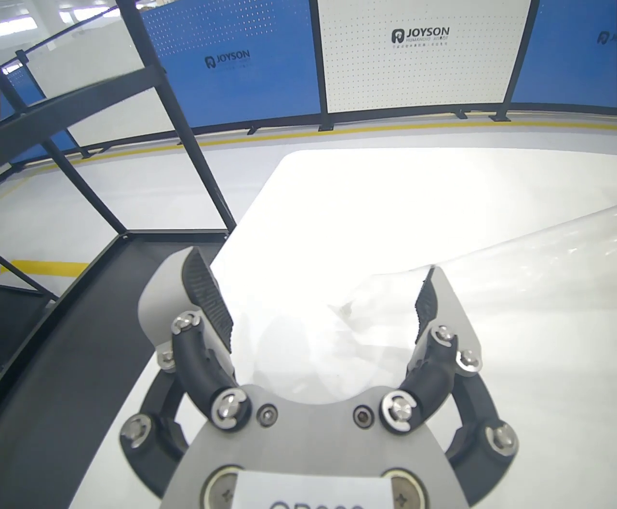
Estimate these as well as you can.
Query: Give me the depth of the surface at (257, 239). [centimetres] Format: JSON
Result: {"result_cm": 24.7}
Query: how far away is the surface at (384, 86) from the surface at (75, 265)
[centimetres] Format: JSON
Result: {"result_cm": 243.0}
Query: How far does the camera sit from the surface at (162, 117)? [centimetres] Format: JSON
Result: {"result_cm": 204.8}
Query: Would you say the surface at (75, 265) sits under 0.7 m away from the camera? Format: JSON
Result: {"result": false}
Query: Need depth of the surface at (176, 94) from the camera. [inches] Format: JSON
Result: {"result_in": 76.0}
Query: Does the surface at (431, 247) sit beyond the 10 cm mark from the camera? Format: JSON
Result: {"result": true}
